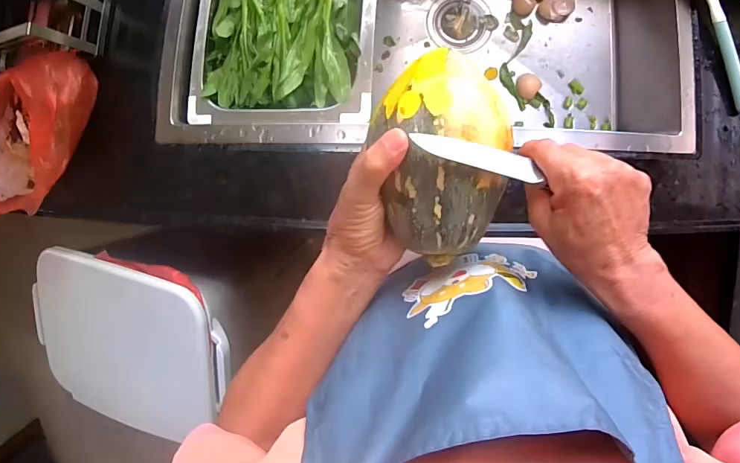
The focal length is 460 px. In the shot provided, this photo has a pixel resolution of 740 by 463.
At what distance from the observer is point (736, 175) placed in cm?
50.2

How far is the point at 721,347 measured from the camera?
0.28 m

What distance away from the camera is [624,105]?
27.09 inches

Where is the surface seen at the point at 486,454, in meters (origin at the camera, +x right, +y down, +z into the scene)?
(0.054, 0.118, 0.215)

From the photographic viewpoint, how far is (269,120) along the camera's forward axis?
568 millimetres

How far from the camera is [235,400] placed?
0.40 meters

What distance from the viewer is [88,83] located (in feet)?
1.77

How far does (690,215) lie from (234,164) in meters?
0.62

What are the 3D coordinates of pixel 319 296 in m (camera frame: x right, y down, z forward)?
(-0.043, 0.054, 0.379)

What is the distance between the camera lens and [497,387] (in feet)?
0.70

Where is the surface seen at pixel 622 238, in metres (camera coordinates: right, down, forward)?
(0.182, 0.009, 0.297)

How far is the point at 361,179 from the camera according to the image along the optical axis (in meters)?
0.33

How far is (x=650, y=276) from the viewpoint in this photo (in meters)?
0.30

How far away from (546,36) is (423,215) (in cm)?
56.3

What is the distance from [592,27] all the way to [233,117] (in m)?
0.63
